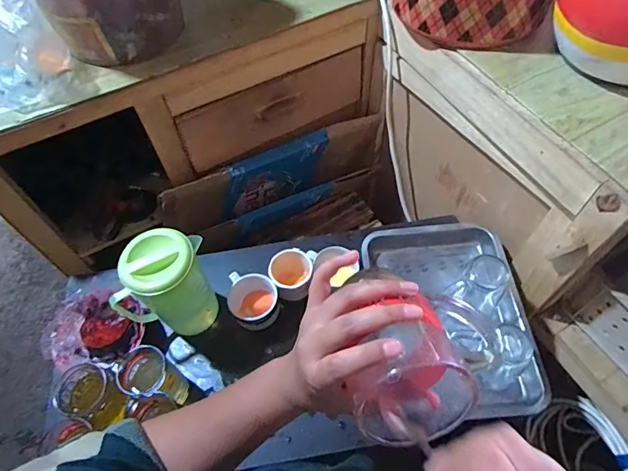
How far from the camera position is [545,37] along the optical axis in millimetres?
734

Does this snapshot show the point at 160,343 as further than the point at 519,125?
Yes

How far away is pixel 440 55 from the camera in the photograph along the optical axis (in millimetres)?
743

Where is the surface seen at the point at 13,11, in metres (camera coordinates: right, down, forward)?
(-0.454, -0.338, 0.656)

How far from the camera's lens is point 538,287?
77.9cm

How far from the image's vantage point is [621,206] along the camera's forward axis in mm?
556

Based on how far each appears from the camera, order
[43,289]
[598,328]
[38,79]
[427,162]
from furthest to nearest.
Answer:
[43,289] → [427,162] → [598,328] → [38,79]

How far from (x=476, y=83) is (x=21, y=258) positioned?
6.556 ft

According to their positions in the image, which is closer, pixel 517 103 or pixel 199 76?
pixel 517 103

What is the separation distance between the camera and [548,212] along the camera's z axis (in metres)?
0.70

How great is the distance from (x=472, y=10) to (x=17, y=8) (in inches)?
27.15

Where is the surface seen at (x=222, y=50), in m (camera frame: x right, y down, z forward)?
(-0.159, -0.321, 0.752)

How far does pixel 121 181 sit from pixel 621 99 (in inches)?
38.89

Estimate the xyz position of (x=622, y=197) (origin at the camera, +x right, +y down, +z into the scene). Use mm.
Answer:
(393, -48, 553)

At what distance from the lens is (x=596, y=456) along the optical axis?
93.6 centimetres

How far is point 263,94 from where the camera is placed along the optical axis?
845 mm

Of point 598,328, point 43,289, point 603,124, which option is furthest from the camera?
point 43,289

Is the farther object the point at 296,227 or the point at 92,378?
the point at 296,227

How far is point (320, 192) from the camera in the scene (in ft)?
3.46

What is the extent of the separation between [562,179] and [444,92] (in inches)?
10.46

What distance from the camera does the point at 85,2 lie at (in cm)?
64.9

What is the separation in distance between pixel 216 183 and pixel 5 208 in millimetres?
392

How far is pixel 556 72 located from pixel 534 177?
169mm
